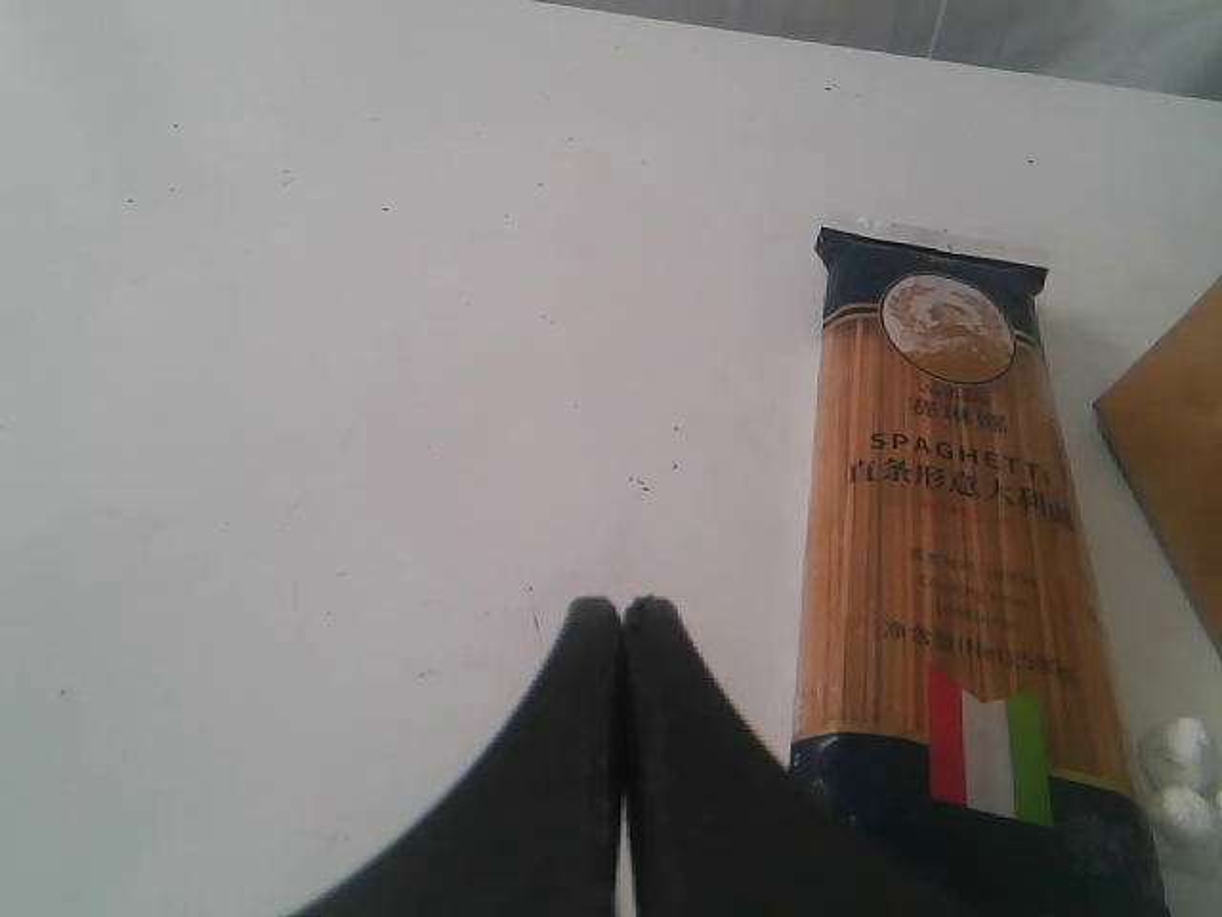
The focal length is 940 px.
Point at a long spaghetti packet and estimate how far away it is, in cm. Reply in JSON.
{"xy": [957, 725], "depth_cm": 24.2}
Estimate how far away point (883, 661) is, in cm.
25.5
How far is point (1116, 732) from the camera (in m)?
0.252
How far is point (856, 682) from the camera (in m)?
0.252
